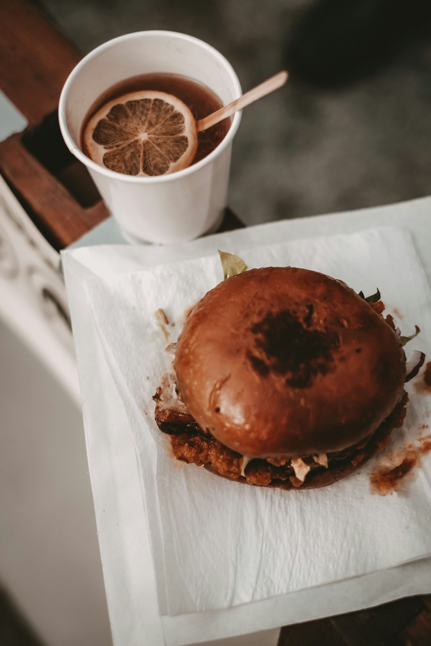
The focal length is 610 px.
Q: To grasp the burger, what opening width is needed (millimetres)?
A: Maybe 112 millimetres.
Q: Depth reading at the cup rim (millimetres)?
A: 258 millimetres from the camera.
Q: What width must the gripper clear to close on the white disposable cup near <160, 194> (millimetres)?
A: Maybe 79 millimetres.
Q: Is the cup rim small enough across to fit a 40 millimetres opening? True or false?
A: False.
